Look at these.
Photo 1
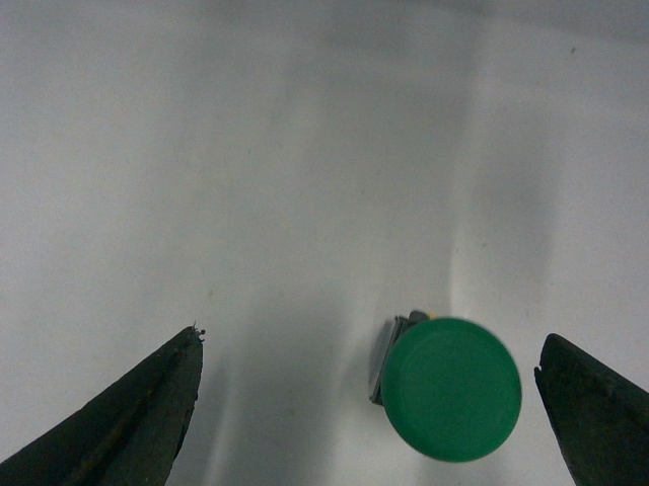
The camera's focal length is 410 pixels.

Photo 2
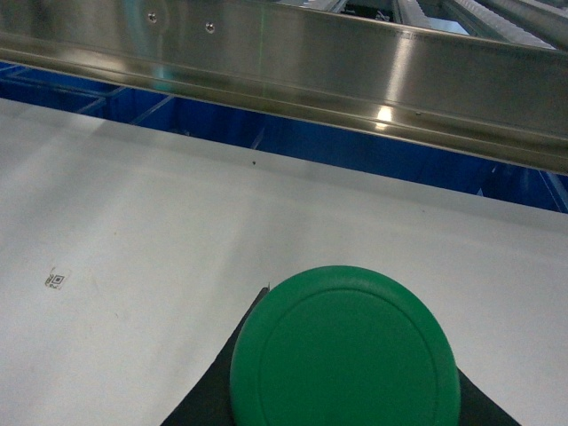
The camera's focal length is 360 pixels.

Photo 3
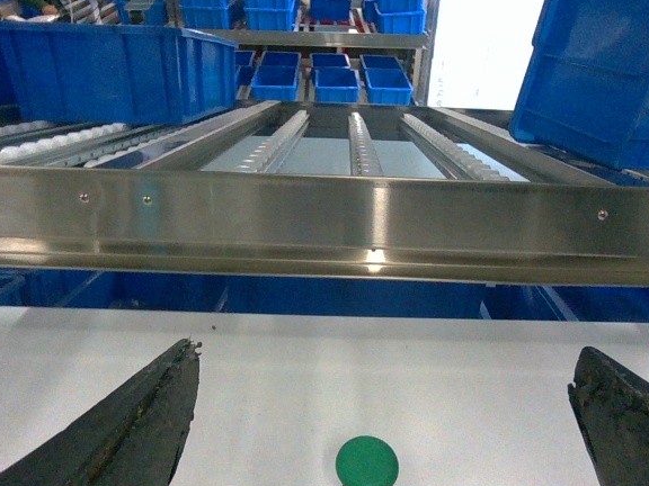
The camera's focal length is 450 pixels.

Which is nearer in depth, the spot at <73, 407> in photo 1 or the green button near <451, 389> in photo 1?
The green button near <451, 389> in photo 1
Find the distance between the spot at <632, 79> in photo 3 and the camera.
44.4 cm
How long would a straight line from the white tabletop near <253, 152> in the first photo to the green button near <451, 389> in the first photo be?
15.3 cm
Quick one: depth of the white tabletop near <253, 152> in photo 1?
20.9 cm
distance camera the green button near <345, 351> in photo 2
6.4 cm
